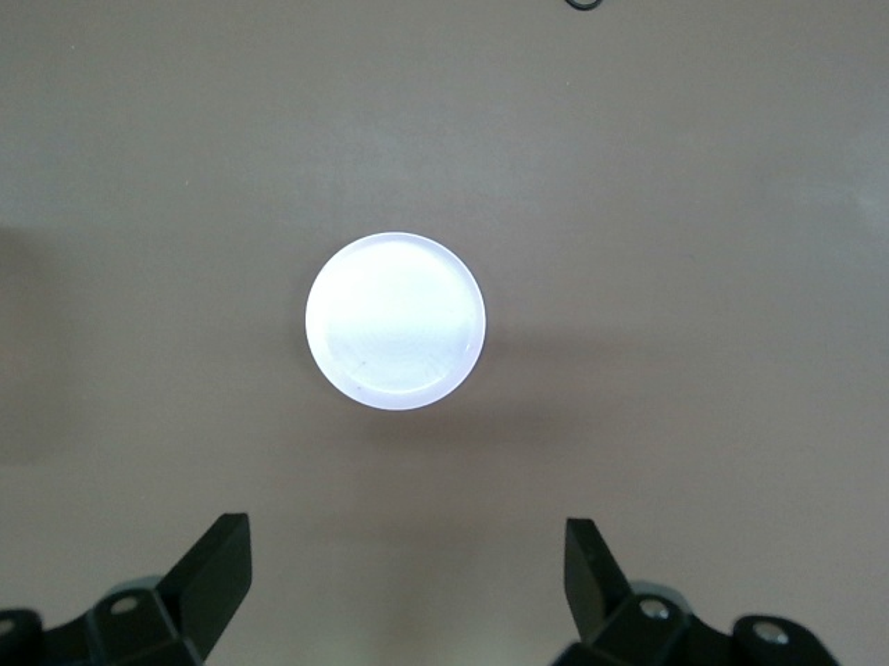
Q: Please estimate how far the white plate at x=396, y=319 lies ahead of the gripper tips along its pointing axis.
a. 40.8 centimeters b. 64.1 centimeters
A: a
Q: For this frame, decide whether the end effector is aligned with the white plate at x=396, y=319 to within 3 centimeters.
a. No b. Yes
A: a
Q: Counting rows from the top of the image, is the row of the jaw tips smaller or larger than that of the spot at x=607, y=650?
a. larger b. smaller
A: b
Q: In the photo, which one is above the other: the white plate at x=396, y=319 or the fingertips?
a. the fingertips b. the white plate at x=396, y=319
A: b
